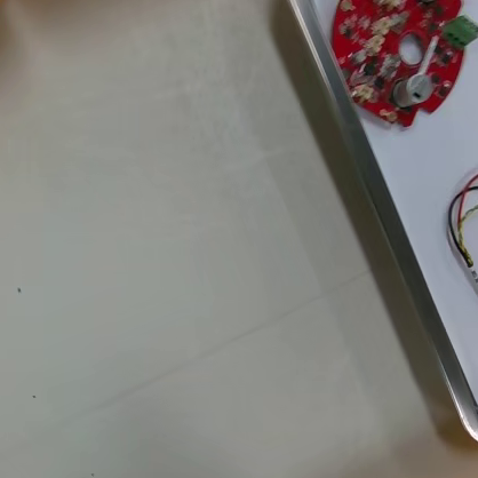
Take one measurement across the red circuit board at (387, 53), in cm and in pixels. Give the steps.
Actual span ≈ 7.2 cm
Opposite edges: (354, 97), (427, 3)
Apparent span = √((427 − 354)² + (97 − 3)²) = 119 px
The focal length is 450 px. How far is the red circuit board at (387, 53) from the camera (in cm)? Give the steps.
Depth = focal length × actual span ÷ apparent span = 450 × 7.2 ÷ 119 = 27.2 cm
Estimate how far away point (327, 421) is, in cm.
29.6
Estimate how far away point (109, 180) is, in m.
0.258
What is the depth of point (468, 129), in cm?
28.8
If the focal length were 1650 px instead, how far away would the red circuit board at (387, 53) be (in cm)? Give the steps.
Depth = focal length × actual span ÷ apparent span = 1650 × 7.2 ÷ 119 = 99.8 cm
